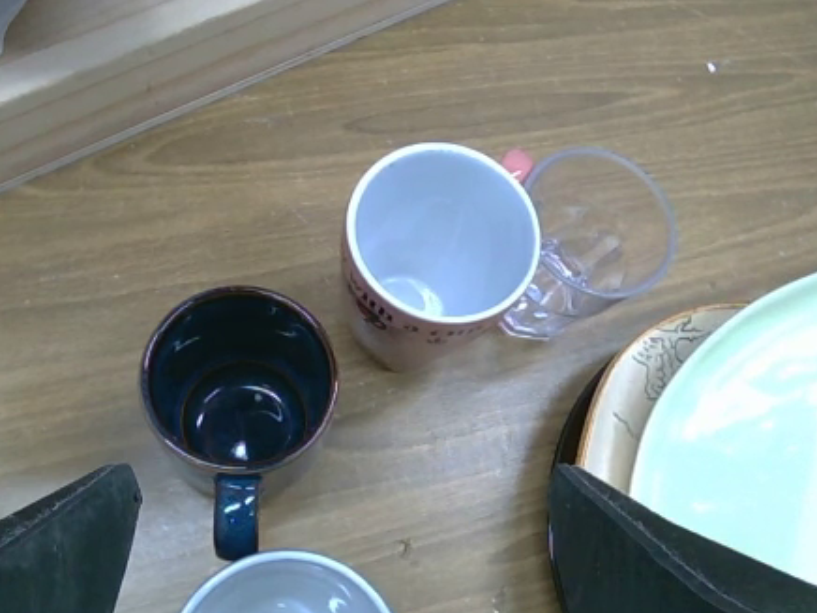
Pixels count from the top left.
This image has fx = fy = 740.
Query: Is the dark blue mug closer to the image's left edge than to its right edge?
Result: Yes.
Query: Hand placement for shoving the dark blue mug toward the gripper: left or right side of it, from the camera's view?
Result: Left.
